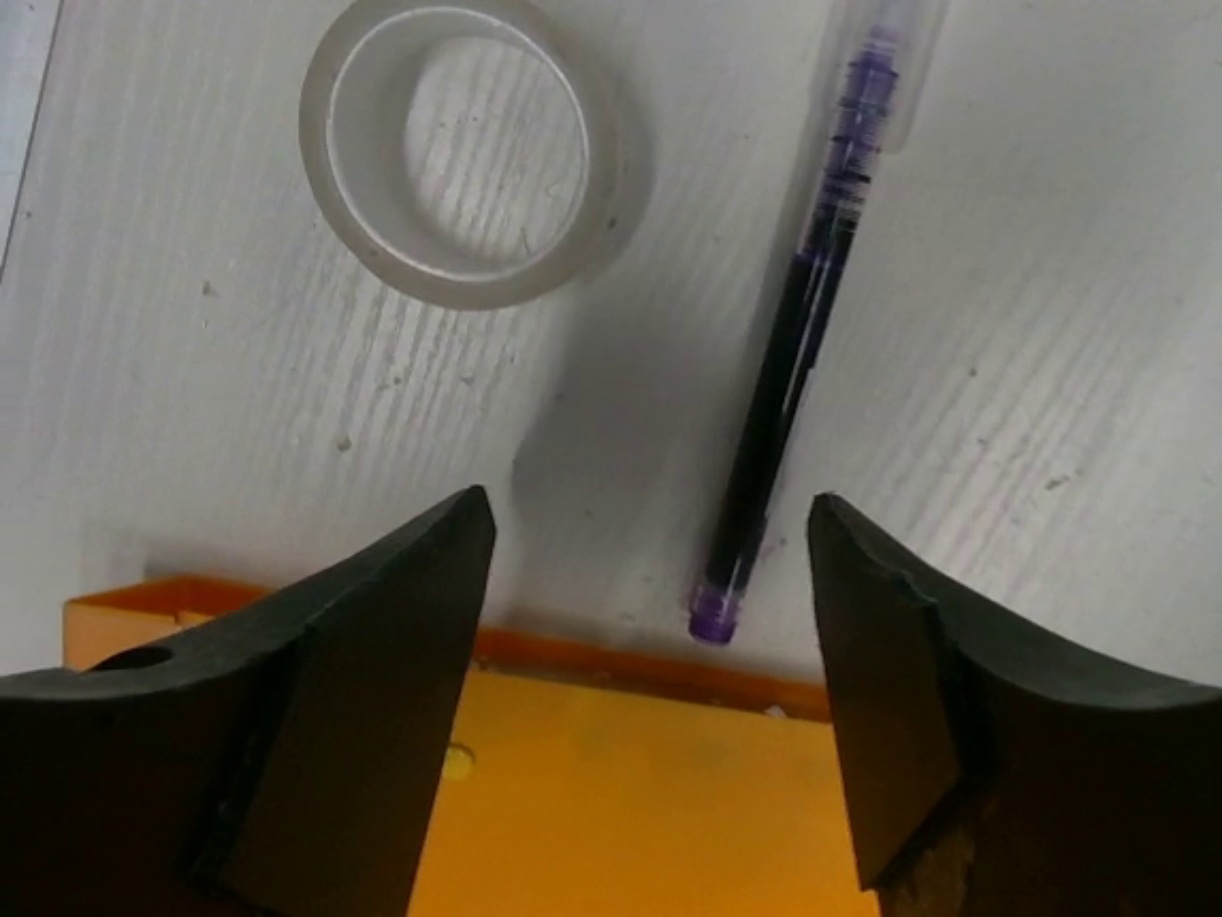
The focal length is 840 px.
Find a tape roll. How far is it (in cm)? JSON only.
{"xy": [387, 33], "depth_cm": 13.0}
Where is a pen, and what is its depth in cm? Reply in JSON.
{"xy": [875, 94], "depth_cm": 14.4}
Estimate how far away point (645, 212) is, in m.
0.150
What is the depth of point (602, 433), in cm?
16.1
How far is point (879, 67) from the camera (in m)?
0.143
